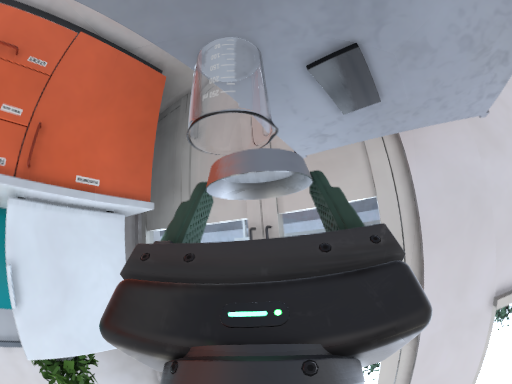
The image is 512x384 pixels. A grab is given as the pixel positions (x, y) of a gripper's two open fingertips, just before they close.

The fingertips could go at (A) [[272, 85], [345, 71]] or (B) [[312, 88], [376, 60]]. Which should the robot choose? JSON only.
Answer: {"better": "B", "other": "finger_hits_object"}

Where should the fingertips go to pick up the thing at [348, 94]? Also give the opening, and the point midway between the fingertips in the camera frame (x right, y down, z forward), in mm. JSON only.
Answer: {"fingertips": [[321, 95], [379, 72]], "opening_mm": 86, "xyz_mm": [119, -138, 216]}

